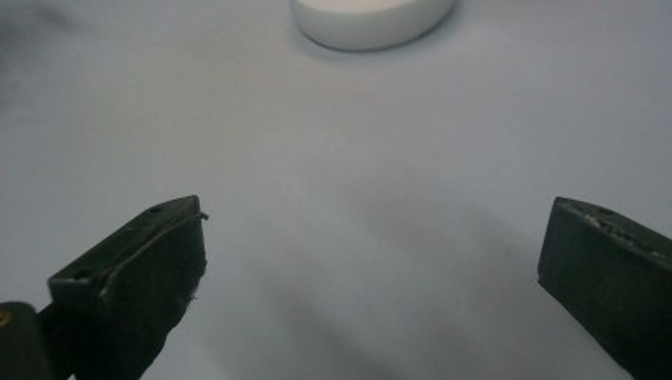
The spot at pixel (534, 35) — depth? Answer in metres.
Around 0.21 m.
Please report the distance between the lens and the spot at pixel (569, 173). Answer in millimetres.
Its depth is about 153 mm.
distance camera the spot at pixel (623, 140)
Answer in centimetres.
It's roughly 16 cm from the lens.
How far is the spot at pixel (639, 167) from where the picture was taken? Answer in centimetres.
Estimated at 15 cm.
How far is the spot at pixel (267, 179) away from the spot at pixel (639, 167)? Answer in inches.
Approximately 7 in.
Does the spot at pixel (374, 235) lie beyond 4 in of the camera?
Yes.
